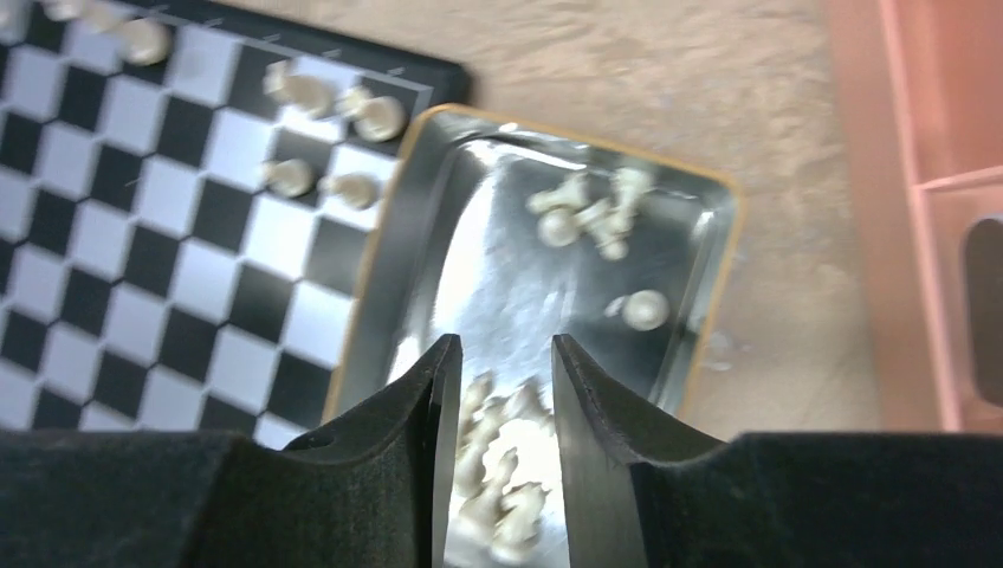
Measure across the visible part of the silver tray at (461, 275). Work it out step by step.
Physical span ≈ 12.9 cm
Edges: (367, 254), (700, 340)
Apparent span = √((700 - 367)² + (340 - 254)²) = 344 px
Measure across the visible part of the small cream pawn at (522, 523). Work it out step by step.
Physical span ≈ 1.6 cm
Edges: (502, 518), (538, 527)
Apparent span = √((538 - 502)² + (527 - 518)²) = 37 px
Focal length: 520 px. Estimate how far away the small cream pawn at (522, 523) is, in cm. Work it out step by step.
Depth = focal length × physical span / apparent span = 520 × 1.6 / 37 = 22.5 cm
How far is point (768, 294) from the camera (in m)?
0.205
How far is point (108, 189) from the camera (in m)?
0.249
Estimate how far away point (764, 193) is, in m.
0.204
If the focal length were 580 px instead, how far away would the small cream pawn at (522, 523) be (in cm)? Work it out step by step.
Depth = focal length × physical span / apparent span = 580 × 1.6 / 37 = 25.1 cm
